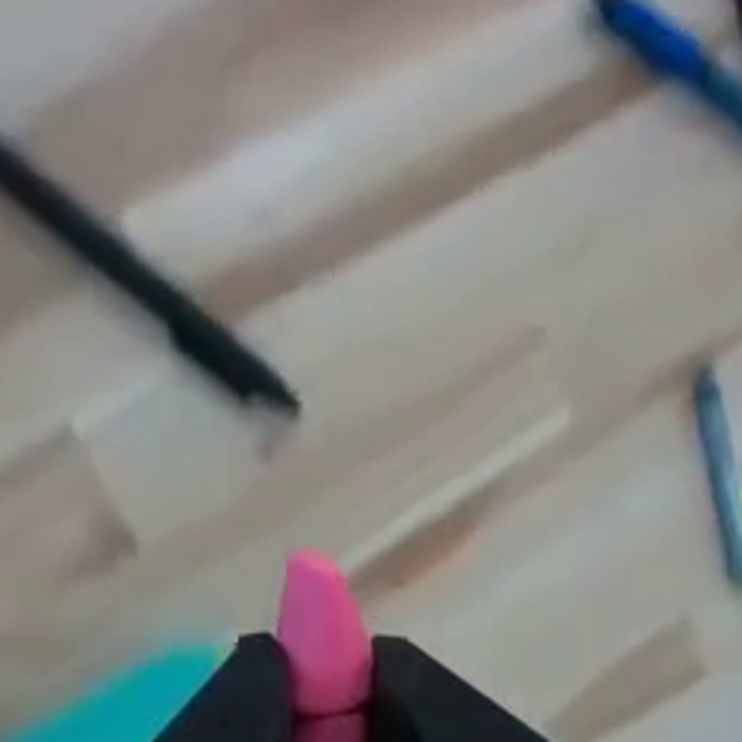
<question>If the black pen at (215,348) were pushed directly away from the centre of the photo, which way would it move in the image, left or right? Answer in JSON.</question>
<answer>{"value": "left"}</answer>
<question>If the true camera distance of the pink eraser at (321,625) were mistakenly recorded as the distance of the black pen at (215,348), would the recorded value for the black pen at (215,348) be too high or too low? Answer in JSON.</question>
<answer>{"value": "too low"}</answer>
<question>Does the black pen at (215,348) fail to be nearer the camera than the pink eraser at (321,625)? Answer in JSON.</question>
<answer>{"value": "yes"}</answer>
